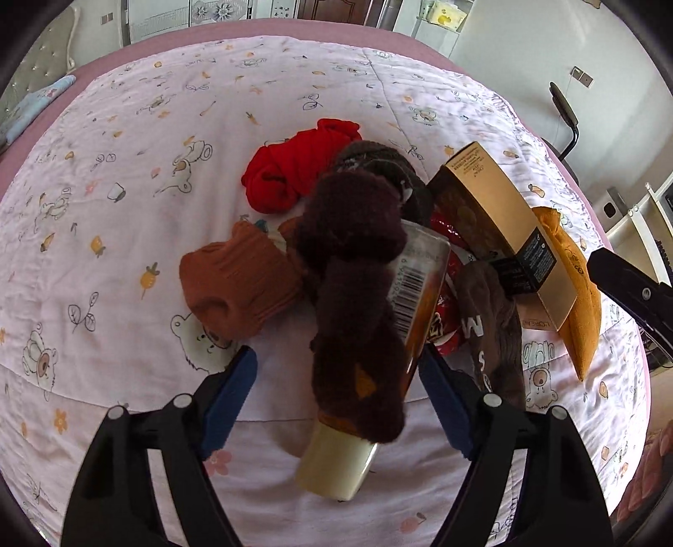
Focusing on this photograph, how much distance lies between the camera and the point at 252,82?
0.249 meters

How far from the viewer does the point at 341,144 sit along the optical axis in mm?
147

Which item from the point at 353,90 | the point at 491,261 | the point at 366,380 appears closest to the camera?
the point at 366,380

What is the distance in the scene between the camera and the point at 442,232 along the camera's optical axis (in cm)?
15.6

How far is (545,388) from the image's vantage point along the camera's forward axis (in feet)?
0.440

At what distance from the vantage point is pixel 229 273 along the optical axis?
0.095 m

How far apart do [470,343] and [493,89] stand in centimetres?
232.2

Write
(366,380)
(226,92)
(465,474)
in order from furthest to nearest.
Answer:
1. (226,92)
2. (465,474)
3. (366,380)

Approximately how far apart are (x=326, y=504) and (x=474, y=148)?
0.206 meters

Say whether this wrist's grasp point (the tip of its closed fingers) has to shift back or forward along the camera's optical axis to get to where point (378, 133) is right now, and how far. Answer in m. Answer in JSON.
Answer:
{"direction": "forward", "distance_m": 0.094}

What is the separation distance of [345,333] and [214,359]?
0.076m

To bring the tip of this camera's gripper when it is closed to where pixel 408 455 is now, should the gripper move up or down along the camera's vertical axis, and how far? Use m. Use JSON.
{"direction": "down", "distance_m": 0.055}

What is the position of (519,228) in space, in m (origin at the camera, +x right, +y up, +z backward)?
(0.104, 0.031, -0.119)

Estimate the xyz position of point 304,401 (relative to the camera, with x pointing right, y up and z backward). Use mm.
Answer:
(-16, -58, -115)

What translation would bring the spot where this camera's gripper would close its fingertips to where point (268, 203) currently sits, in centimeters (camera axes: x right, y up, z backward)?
(-4.0, 8.1, -1.3)

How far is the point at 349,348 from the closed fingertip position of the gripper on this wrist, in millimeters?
53

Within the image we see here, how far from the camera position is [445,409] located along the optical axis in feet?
0.260

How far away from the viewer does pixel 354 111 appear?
23.9 centimetres

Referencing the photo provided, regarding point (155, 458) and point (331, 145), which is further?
point (331, 145)

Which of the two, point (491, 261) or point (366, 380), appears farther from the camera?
point (491, 261)

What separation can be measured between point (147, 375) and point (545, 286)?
22.9cm

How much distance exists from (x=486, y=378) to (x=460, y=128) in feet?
1.043

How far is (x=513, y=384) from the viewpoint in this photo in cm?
11.4

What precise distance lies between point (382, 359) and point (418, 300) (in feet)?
0.090

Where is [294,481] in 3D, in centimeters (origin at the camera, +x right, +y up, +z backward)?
(-2.1, -9.4, -9.5)

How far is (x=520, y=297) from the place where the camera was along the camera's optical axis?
13.2 centimetres

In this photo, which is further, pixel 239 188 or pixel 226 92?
pixel 226 92
